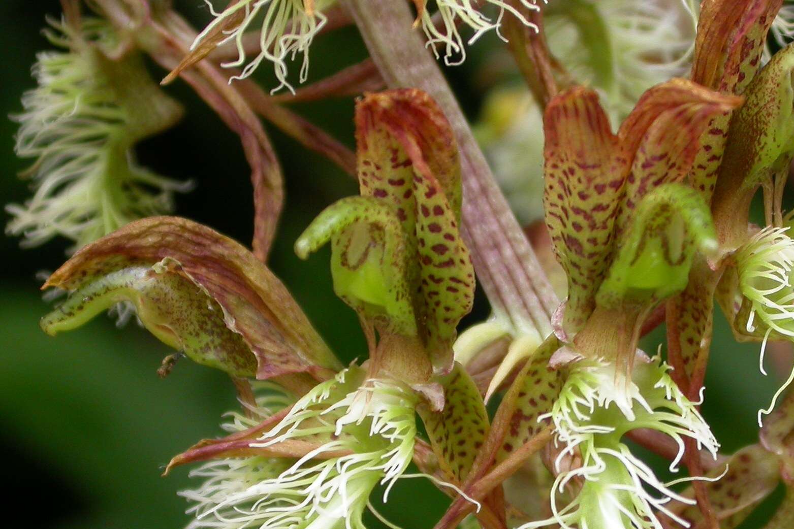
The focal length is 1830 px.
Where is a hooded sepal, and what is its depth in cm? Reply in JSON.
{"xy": [193, 298], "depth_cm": 15.4}
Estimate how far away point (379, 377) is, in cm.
15.2
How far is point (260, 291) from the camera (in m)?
0.15
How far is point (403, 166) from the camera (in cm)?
14.4
